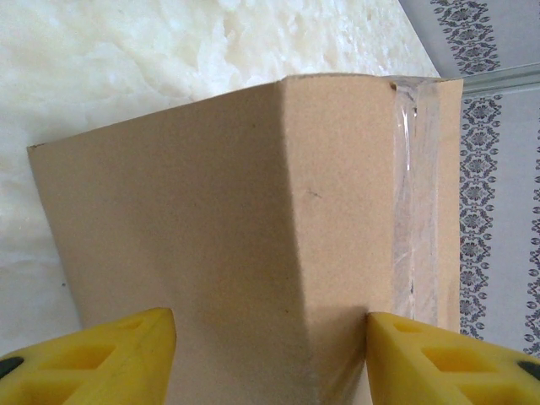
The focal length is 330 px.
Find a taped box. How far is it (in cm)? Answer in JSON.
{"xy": [285, 208], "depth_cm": 6.9}
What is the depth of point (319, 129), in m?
0.072
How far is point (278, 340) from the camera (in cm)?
8.3
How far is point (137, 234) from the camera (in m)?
0.112
